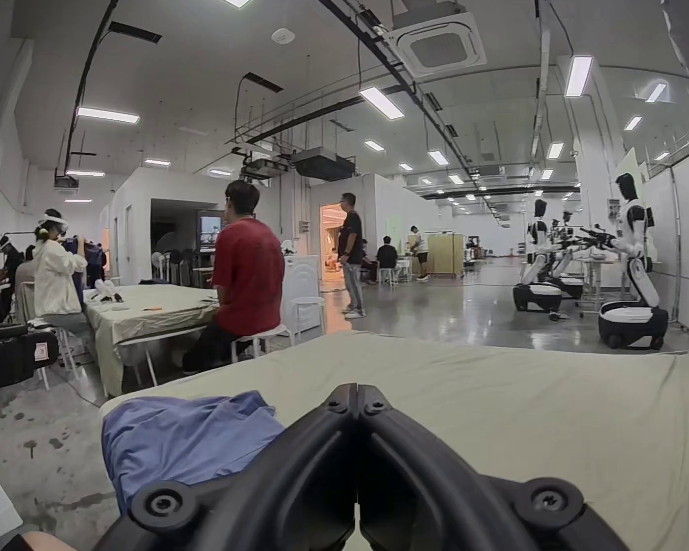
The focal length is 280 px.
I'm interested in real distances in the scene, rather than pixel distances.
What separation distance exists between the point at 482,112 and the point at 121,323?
28.893 ft

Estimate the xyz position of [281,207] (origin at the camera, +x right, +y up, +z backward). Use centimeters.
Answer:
(-188.5, 201.5, -810.2)

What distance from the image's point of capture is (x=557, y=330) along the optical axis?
2.463m

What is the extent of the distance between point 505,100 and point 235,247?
7.727 metres

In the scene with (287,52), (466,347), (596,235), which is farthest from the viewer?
(287,52)

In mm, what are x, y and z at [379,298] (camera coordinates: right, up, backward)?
(662, -449, -5324)

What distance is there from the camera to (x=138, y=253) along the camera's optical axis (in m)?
5.295

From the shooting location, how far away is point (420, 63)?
2.804 metres

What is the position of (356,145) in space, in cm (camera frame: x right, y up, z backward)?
(36.5, 419.6, -838.0)

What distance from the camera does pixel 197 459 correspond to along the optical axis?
415 millimetres

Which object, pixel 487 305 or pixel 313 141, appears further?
pixel 313 141

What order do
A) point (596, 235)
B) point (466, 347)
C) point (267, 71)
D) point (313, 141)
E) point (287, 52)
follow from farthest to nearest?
point (313, 141), point (267, 71), point (287, 52), point (596, 235), point (466, 347)

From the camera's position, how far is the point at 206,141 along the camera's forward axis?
7811 millimetres

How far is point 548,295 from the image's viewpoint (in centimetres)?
312.6

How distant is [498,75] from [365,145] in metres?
4.663

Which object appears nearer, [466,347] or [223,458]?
[223,458]

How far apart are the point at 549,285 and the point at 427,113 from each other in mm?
3994

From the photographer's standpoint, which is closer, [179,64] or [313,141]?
[179,64]

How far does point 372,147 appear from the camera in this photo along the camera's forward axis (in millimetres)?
8424

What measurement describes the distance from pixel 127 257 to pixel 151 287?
4.506 meters

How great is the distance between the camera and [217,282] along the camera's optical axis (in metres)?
1.352

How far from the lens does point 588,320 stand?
2.546m

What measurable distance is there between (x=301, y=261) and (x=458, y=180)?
693.9 cm
